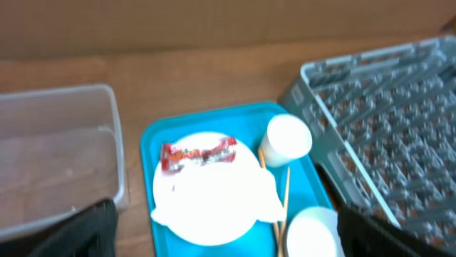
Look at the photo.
Q: The teal tray at (239, 121) and the red wrapper: which one is closer to the gripper's fingertips?
A: red wrapper
Q: The white napkin at (224, 192) stays where it is. Does the teal tray at (239, 121) need to move up or down in the image to get there?
A: down
Q: Assess: does a 3.5 in forward motion of the gripper leave the fingertips short of the white napkin at (224, 192)? Write 1 for yes and 0 for no.
A: 1
